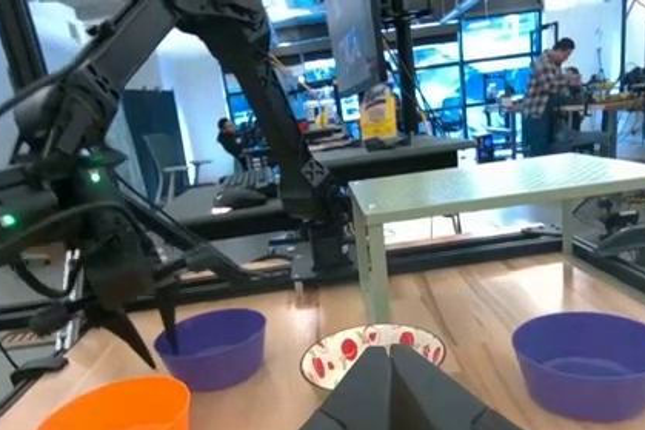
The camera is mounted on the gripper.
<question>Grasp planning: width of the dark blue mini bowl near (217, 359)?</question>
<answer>9.8 cm</answer>
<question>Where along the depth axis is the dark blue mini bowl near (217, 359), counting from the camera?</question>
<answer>48.4 cm</answer>
